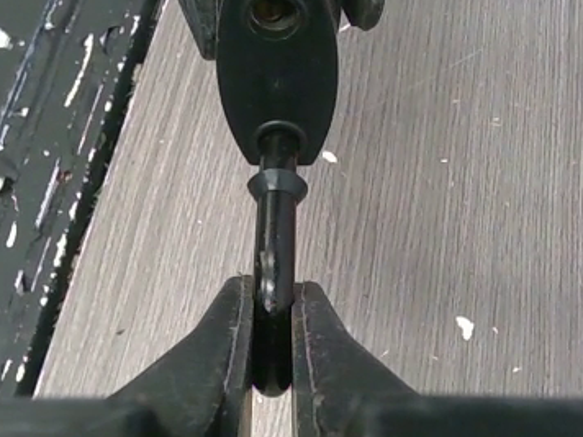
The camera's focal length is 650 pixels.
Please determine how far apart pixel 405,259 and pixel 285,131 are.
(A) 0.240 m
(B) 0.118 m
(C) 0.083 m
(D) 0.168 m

(D) 0.168 m

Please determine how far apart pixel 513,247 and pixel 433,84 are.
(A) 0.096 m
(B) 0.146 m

(A) 0.096 m

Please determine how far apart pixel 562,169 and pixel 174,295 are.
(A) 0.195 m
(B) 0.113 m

(A) 0.195 m

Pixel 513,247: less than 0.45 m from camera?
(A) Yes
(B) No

(A) Yes

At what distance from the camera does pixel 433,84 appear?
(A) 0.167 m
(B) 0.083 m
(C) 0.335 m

(C) 0.335 m

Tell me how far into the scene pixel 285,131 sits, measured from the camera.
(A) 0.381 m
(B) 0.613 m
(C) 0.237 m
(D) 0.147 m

(D) 0.147 m

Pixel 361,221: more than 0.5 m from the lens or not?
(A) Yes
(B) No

(B) No

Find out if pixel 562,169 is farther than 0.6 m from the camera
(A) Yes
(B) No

(B) No

